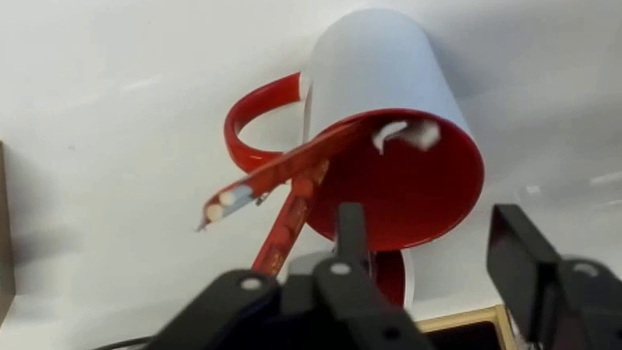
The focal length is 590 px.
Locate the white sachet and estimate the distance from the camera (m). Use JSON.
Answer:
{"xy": [419, 133], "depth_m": 0.305}

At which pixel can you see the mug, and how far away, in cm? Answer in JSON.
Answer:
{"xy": [378, 63], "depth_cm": 28.1}

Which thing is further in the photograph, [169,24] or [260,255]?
[169,24]

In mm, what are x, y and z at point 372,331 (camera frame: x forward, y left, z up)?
(97, -10, -26)

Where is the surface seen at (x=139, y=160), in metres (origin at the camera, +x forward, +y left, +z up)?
(0.410, 0.119, 0.010)

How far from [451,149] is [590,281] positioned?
17.3cm

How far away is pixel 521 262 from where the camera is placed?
0.14m

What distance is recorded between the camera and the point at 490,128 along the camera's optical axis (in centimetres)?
38.8

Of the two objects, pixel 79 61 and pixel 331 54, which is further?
pixel 79 61

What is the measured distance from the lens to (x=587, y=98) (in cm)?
37.1

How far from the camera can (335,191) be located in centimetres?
30.7

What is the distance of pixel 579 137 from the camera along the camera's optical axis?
0.39 meters

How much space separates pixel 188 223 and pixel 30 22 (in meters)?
0.18

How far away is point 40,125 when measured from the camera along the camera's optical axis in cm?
39.3

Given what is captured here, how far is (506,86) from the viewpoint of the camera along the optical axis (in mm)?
366

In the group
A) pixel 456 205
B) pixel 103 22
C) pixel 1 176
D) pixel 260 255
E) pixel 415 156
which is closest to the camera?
pixel 260 255

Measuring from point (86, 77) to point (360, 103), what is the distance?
19.7cm

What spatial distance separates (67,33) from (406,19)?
7.75 inches

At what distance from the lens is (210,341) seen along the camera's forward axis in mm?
101
